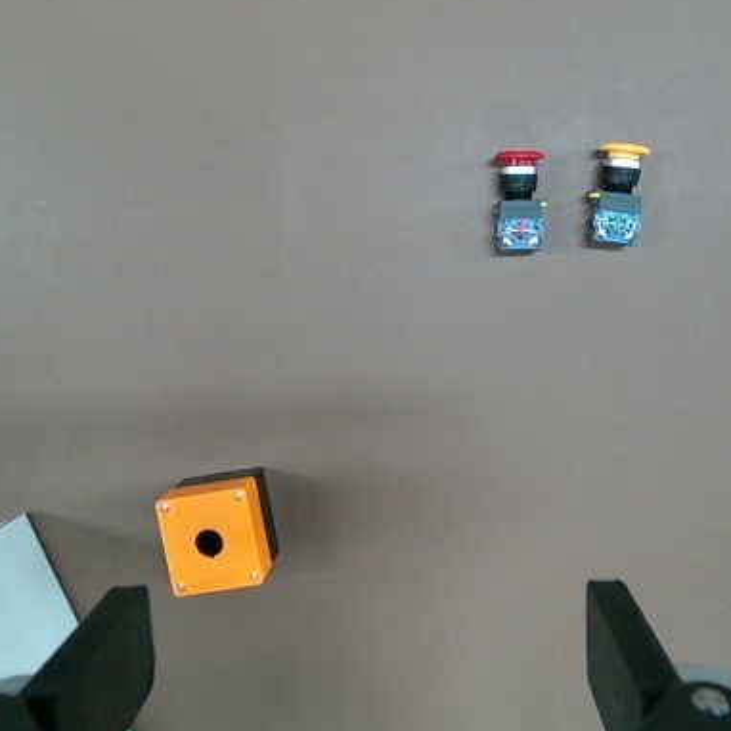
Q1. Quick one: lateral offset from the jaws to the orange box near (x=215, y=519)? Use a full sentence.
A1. The lateral move that lines the hand up with the orange box near (x=215, y=519) is 5.5 inches to the left.

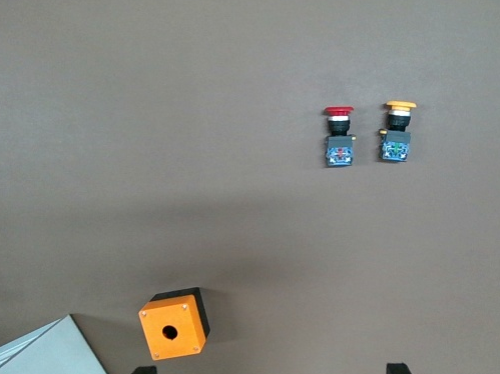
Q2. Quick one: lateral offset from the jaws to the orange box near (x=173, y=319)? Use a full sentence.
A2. The lateral move that lines the hand up with the orange box near (x=173, y=319) is 6.2 inches to the left.

